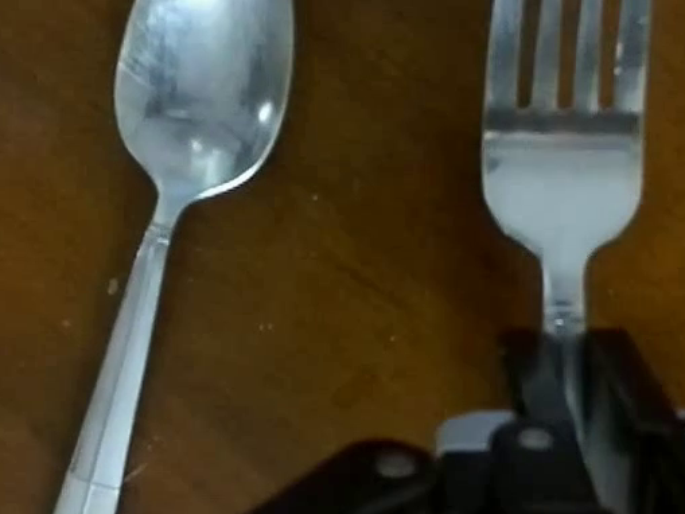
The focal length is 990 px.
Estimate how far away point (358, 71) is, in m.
0.20
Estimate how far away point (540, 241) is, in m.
0.17
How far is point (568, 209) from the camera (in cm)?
17.2
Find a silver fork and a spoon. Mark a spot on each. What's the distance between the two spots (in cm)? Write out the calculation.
Silver fork: at (564, 150), depth ~ 17.2 cm
Spoon: at (205, 53), depth ~ 18.6 cm
Difference across the image ~ 6.8 cm
Depth difference = 18.6 - 17.2 = 1.4 cm
Straight-line distance = sqrt(difference across the image**2 + depth difference**2) = sqrt(6.8**2 + 1.4**2) = 6.9 cm
